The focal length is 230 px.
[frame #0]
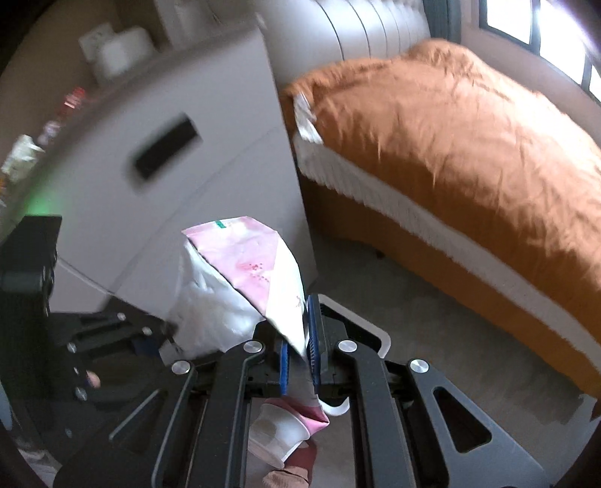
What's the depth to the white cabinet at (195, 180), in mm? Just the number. 231
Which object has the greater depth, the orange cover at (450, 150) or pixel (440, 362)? pixel (440, 362)
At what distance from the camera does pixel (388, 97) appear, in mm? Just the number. 468
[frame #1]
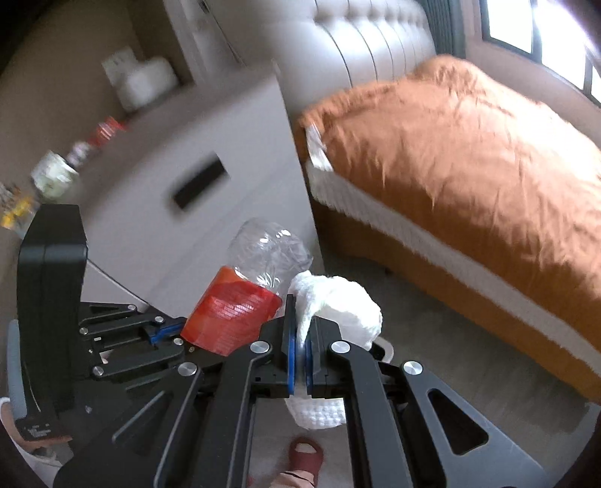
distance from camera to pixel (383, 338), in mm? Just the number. 733
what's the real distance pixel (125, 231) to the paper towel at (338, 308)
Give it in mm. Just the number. 229
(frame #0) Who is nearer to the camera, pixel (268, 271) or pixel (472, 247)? pixel (268, 271)
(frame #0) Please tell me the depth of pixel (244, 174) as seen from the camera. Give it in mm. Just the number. 285
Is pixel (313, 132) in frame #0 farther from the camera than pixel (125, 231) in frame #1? yes
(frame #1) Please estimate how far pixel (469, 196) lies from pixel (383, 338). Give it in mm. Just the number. 561
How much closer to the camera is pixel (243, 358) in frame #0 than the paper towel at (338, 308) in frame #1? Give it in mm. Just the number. 35
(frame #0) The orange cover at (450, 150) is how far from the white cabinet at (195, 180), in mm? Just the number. 445
